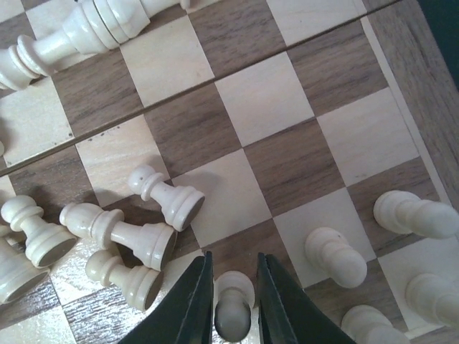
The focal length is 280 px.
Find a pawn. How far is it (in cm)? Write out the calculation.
Location: (328, 251)
Opposite edges: (323, 270), (349, 245)
Apparent span = sqrt((349 - 323)^2 + (270 - 245)^2) = 36 px
True span: about 1.2 cm
Distance = focal length * true span / apparent span = 280 * 1.2 / 36 = 9.3 cm
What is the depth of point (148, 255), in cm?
9.6
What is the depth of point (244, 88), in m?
0.110
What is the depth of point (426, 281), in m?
0.101
